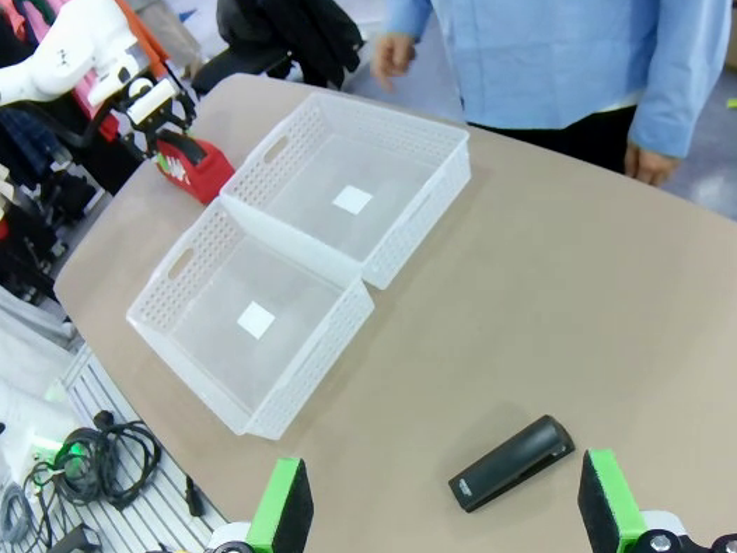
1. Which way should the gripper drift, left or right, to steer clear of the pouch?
right
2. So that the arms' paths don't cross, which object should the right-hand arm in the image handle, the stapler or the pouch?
the stapler
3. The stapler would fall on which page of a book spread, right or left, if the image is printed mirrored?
left
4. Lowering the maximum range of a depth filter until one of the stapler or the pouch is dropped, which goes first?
the pouch
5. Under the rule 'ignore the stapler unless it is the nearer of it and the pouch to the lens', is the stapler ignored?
no
